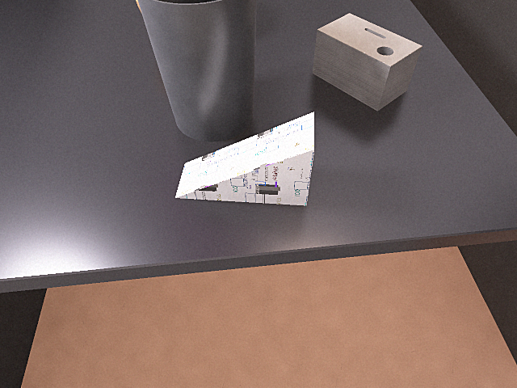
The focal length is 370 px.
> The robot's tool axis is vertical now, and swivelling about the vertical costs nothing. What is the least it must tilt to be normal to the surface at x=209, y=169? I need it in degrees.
30°
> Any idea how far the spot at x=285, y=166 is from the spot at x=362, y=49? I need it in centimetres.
24.6 centimeters
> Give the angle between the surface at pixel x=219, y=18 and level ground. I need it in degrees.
88°
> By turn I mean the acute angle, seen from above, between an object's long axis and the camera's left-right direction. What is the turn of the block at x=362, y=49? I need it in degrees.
49°
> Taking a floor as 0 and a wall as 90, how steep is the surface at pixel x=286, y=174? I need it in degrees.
90°
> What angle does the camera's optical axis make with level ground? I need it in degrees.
51°
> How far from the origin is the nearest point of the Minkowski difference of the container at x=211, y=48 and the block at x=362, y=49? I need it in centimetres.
12.6 centimeters
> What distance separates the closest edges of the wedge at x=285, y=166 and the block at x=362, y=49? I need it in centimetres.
16.5 centimeters
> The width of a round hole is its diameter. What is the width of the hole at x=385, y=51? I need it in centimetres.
2.3 centimeters
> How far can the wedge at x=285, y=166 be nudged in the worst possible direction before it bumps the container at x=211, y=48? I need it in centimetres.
4.3 centimeters
